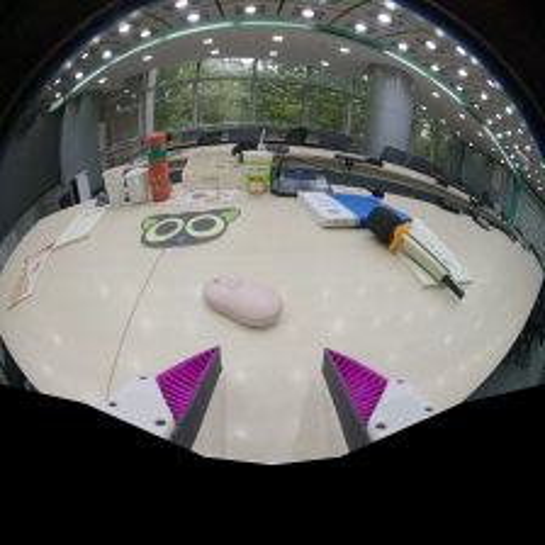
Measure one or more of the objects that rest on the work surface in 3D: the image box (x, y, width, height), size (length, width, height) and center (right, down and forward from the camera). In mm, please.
pink computer mouse: [202, 277, 80, 49]; [98, 46, 30]; [-38, 37, 257] mm

